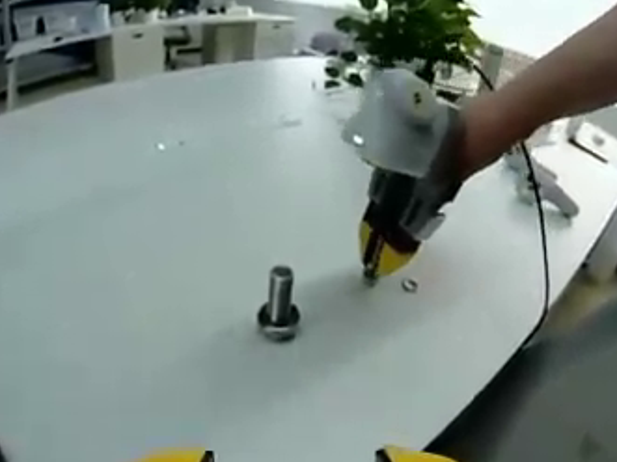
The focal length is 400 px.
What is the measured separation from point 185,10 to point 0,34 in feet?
9.515

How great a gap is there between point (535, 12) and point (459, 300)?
2.812 m

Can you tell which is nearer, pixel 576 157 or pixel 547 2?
pixel 576 157

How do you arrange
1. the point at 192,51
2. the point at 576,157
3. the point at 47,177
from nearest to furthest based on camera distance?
the point at 47,177, the point at 576,157, the point at 192,51

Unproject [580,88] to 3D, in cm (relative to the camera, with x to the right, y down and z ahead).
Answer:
(22.0, -12.2, 25.1)

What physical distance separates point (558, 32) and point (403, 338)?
281.7 centimetres

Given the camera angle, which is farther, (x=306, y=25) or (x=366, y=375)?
(x=306, y=25)

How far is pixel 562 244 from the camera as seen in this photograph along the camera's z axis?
1.769 feet

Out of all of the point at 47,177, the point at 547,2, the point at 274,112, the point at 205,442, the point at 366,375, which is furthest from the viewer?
the point at 547,2

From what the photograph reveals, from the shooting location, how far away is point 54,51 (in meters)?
4.143

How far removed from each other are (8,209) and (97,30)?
9.907ft

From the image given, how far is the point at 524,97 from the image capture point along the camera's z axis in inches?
10.79

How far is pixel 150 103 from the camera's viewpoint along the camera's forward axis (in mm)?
857

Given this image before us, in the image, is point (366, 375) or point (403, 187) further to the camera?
point (403, 187)

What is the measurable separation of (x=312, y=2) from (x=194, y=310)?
444.6 centimetres

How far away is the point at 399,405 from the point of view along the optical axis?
0.966ft

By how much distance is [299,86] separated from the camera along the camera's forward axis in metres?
1.045

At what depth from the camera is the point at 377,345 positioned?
13.55 inches

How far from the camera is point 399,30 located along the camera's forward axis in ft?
3.143

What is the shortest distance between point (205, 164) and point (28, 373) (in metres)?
0.409

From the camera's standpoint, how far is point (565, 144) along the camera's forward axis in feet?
3.500

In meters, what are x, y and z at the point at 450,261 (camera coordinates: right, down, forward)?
(0.173, 0.034, 0.460)

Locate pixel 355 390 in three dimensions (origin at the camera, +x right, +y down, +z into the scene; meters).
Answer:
(0.039, 0.129, 0.303)
